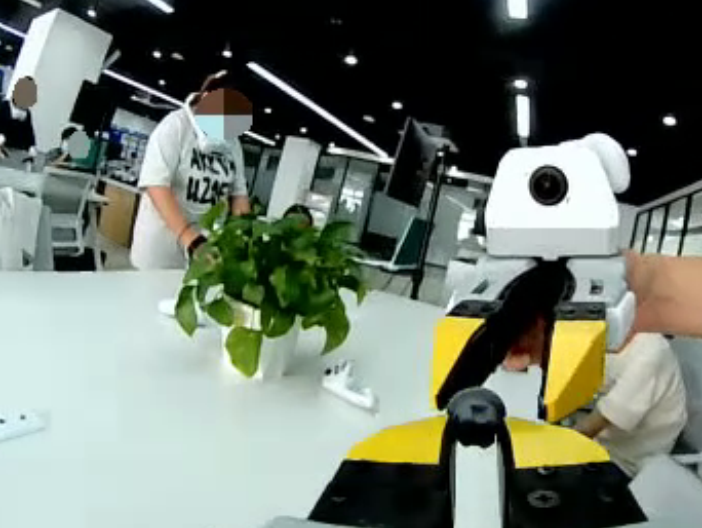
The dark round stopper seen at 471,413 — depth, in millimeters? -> Its depth is about 117 mm.
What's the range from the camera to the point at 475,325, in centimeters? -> It's 17 cm away.
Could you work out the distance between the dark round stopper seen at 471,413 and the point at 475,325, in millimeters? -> roughly 60 mm
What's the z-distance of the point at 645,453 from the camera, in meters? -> Somewhere near 0.93 m.
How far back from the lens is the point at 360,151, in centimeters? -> About 600 cm.
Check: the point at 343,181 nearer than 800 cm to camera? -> Yes
